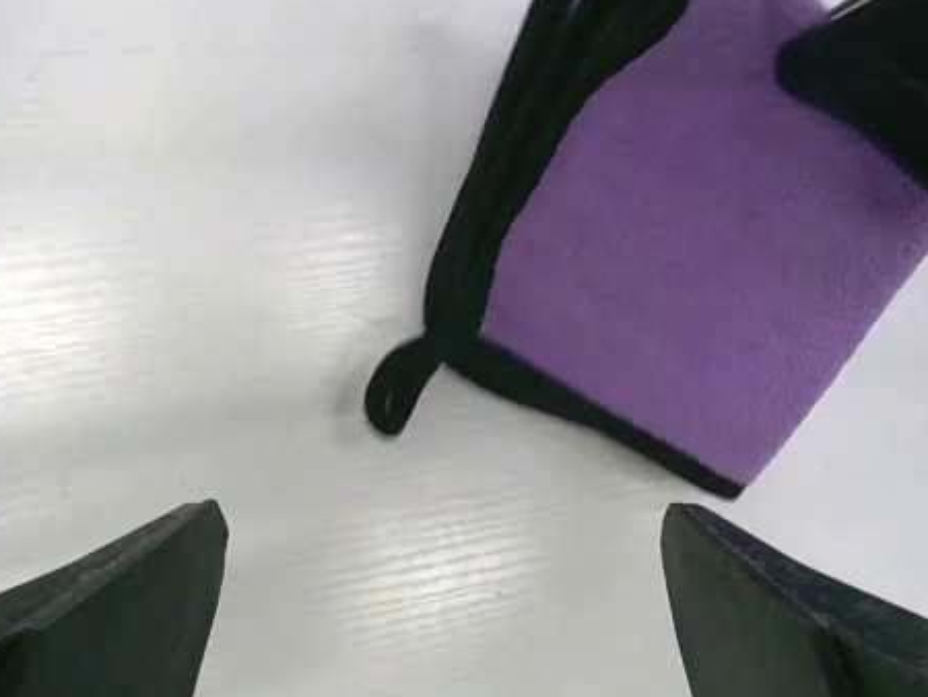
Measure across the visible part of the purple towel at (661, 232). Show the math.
Actual size ~ 13.6 cm
Endpoints: (477, 154), (873, 323)
Size in pixels = sqrt((873 - 477)**2 + (323 - 154)**2) = 431 px
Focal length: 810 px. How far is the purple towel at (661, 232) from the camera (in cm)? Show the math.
Depth = focal length * actual size / size in pixels = 810 * 13.6 / 431 = 25.6 cm
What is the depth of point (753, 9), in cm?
22.0
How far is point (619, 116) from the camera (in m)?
0.244
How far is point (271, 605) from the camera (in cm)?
25.3
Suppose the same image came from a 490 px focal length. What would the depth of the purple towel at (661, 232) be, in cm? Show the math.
Depth = focal length * actual size / size in pixels = 490 * 13.6 / 431 = 15.5 cm
